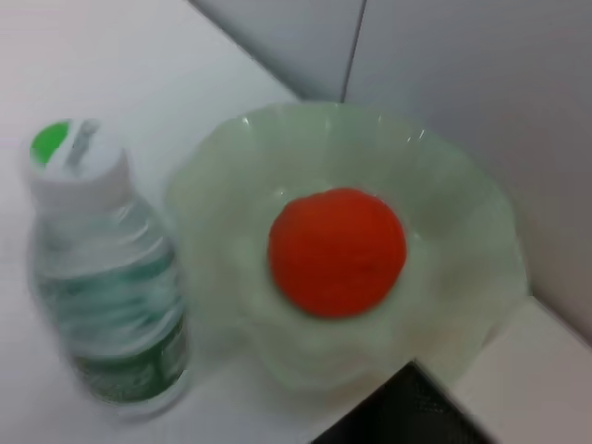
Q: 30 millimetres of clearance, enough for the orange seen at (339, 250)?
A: No.
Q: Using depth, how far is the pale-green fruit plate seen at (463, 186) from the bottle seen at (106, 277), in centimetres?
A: 25.0 centimetres.
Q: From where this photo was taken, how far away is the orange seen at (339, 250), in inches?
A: 12.5 inches.
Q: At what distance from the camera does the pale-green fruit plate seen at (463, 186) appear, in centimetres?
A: 38.0 centimetres.
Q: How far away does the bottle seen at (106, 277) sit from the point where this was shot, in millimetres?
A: 220 millimetres.
